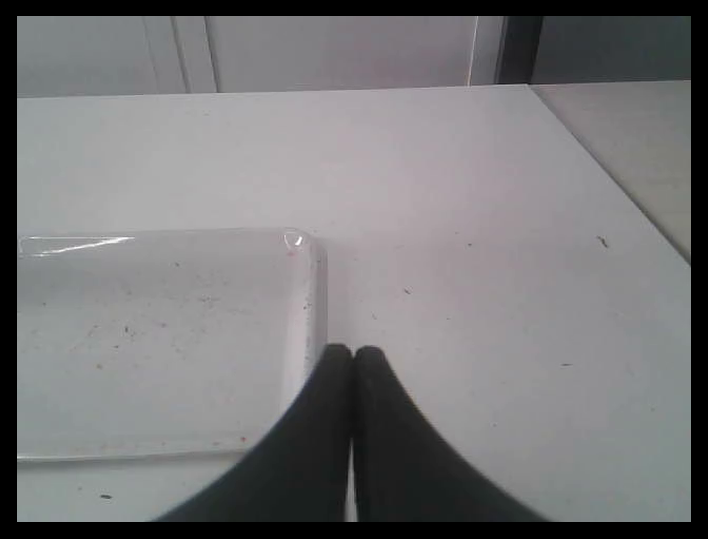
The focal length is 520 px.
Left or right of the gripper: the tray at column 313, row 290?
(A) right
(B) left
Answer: (B)
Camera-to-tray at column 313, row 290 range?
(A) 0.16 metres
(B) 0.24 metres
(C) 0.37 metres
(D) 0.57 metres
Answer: (C)
